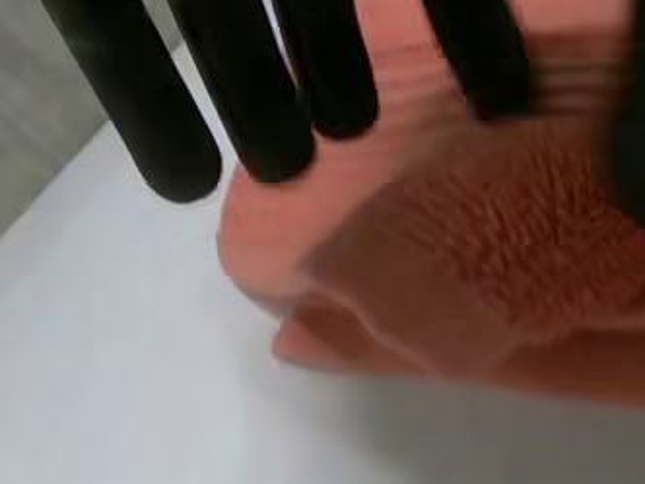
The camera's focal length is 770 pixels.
Q1. Which is nearest the camera out of the spot at pixel (x=185, y=430) and the spot at pixel (x=28, y=251)?
A1. The spot at pixel (x=185, y=430) is in front.

Q2. I need to know if the spot at pixel (x=8, y=16) is closer than 90 cm to the camera. (Y/N)
A2. Y

Q3. How far is the spot at pixel (x=203, y=381) from the spot at pixel (x=8, y=16), in centimeters? Round it.
A3. Just about 51 cm.

